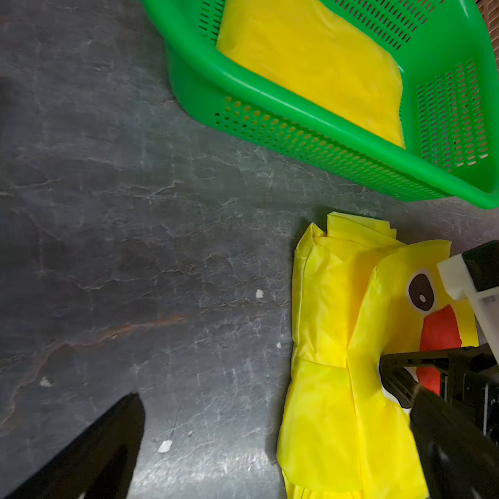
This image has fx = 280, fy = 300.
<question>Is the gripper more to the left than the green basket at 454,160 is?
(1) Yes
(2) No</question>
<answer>1</answer>
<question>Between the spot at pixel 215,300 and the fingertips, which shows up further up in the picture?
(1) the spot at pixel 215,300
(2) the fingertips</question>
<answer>1</answer>
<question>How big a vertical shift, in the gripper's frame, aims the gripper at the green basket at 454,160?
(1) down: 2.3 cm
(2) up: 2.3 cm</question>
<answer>2</answer>
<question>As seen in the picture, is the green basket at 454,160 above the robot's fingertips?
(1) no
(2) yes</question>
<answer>2</answer>
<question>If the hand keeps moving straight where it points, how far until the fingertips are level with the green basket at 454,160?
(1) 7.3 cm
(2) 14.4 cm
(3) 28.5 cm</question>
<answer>3</answer>
